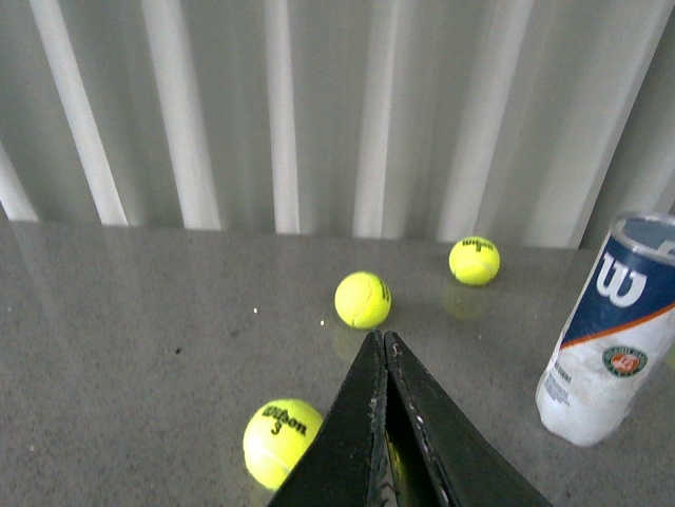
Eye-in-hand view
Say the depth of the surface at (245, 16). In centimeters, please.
Around 55.3 cm.
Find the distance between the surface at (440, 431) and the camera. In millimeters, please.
The surface at (440, 431) sits about 67 mm away.
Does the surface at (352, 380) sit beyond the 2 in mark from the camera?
yes
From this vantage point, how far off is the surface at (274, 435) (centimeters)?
It's roughly 31.5 cm from the lens.
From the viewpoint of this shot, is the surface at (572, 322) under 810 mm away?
yes
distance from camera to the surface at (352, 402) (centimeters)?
Depth: 7.3 cm.
